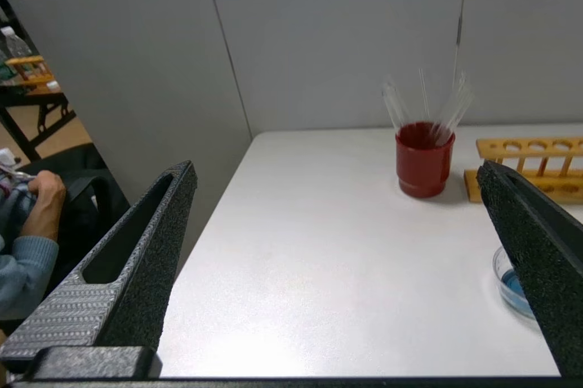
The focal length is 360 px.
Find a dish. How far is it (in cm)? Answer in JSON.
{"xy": [507, 284], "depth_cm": 39.9}
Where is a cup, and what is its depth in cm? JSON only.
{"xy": [423, 158], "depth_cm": 49.4}
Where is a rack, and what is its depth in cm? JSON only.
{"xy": [572, 168], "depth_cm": 52.8}
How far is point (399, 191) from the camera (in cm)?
55.9
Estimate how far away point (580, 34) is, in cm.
55.4
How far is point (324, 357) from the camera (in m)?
0.375
